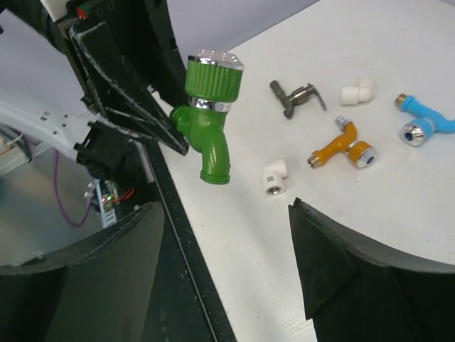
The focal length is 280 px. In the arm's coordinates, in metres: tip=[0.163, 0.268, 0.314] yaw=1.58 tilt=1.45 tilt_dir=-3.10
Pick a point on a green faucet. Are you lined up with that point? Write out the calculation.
Green faucet: at (215, 71)
Spot straight below the gripper: (286, 295)
Offset right in the picture ≈ 0.002 m
Offset up in the picture ≈ 0.079 m
Picture right, in the arm's axes = (cos(yaw), sin(yaw)) = (cos(1.58), sin(1.58)) = (-0.009, 1.000)
Picture up, in the arm's axes = (-sin(yaw), cos(yaw)) = (-1.000, -0.009)
Move = offset right × picture right + offset up × picture up = 0.002 × (-0.009, 1.000) + 0.079 × (-1.000, -0.009) = (-0.079, 0.001) m
New position = tip + move = (0.163, 0.268) + (-0.079, 0.001) = (0.084, 0.269) m
Distance to move = √((-0.079)² + 0.001²) = 0.079 m
Lined up (within 0.02 m)? 0.079 ≥ 0.02, so no
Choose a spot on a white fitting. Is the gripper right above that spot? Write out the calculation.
White fitting: at (274, 171)
Spot straight below the gripper: (286, 295)
Offset right in the picture ≈ 0.003 m
Offset up in the picture ≈ 0.189 m
Picture right, in the arm's axes = (cos(yaw), sin(yaw)) = (cos(1.58), sin(1.58)) = (-0.009, 1.000)
Picture up, in the arm's axes = (-sin(yaw), cos(yaw)) = (-1.000, -0.009)
Move = offset right × picture right + offset up × picture up = 0.003 × (-0.009, 1.000) + 0.189 × (-1.000, -0.009) = (-0.189, 0.001) m
New position = tip + move = (0.163, 0.268) + (-0.189, 0.001) = (-0.026, 0.269) m
Distance to move = √((-0.189)² + 0.001²) = 0.189 m
Lined up (within 0.02 m)? 0.189 ≥ 0.02, so no
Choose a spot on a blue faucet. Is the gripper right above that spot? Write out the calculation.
Blue faucet: at (430, 121)
Spot straight below the gripper: (286, 295)
Offset right in the picture ≈ 0.254 m
Offset up in the picture ≈ 0.237 m
Picture right, in the arm's axes = (cos(yaw), sin(yaw)) = (cos(1.58), sin(1.58)) = (-0.009, 1.000)
Picture up, in the arm's axes = (-sin(yaw), cos(yaw)) = (-1.000, -0.009)
Move = offset right × picture right + offset up × picture up = 0.254 × (-0.009, 1.000) + 0.237 × (-1.000, -0.009) = (-0.239, 0.252) m
New position = tip + move = (0.163, 0.268) + (-0.239, 0.252) = (-0.076, 0.520) m
Distance to move = √((-0.239)² + 0.252²) = 0.347 m
Lined up (within 0.02 m)? 0.347 ≥ 0.02, so no
